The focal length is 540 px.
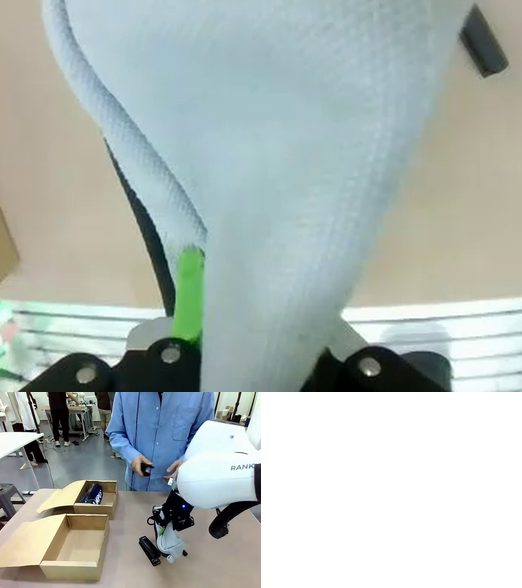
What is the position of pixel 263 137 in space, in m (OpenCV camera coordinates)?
(0.000, -0.010, 0.090)

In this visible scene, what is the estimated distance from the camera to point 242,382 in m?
0.091

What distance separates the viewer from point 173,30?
3.43 inches

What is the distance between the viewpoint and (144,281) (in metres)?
0.351

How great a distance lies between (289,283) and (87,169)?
0.835 feet

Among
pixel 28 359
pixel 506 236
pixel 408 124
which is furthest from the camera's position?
pixel 28 359

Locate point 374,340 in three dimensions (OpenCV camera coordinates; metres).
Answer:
(0.116, 0.146, 0.530)

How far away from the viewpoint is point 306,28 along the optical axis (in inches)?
3.01

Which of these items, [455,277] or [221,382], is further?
[455,277]

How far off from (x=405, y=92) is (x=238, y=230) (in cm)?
3.7

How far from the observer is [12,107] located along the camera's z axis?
1.001ft

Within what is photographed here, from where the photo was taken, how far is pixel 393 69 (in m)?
0.076

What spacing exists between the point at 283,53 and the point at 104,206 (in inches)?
10.59

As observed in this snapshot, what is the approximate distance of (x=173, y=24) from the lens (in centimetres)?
8.7

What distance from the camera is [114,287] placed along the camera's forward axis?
1.182 feet

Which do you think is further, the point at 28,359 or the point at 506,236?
the point at 28,359

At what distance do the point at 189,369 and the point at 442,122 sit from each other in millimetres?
210

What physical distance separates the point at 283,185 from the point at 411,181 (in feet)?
0.702

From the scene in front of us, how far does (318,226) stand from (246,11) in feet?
0.115

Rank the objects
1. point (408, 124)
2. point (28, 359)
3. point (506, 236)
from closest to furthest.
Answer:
1. point (408, 124)
2. point (506, 236)
3. point (28, 359)

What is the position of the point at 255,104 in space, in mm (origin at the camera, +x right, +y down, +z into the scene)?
(-1, -15, 89)

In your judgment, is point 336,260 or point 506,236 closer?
point 336,260

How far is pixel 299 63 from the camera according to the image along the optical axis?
80mm
